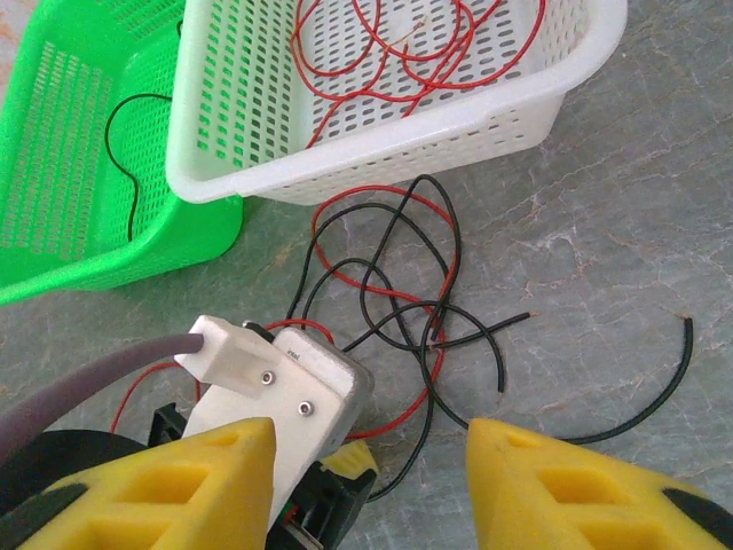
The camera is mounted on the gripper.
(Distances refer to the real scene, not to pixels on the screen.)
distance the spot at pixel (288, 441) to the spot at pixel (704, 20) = 0.33 m
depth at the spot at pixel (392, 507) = 0.27 m
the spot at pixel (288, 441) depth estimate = 0.16 m
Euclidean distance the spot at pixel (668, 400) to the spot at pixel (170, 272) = 0.39 m
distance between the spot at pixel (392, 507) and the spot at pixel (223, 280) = 0.22 m
